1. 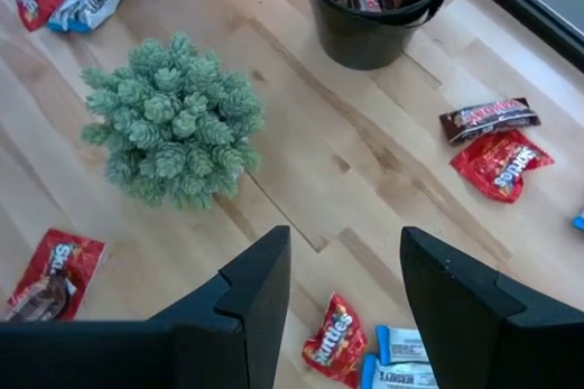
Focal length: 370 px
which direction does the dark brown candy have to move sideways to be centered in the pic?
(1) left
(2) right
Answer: (1) left
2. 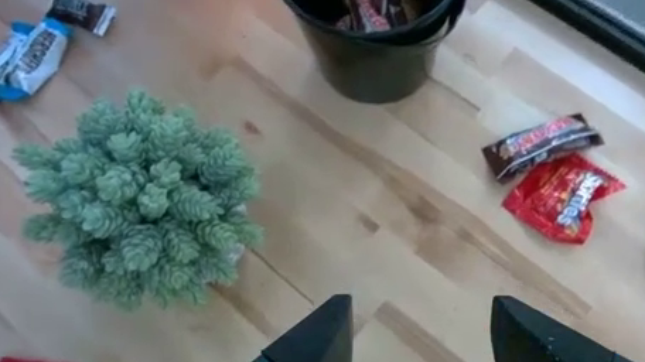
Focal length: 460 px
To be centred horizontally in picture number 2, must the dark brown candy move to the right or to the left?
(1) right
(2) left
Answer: (2) left
